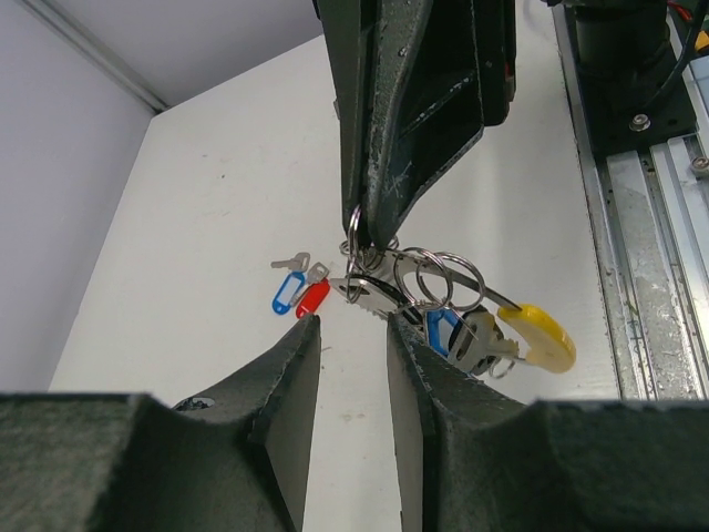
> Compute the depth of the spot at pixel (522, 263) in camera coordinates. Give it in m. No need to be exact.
0.34 m
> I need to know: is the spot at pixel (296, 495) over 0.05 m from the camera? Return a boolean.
true
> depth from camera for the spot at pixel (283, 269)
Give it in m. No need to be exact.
0.48 m
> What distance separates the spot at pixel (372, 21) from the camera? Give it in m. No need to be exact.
0.14 m
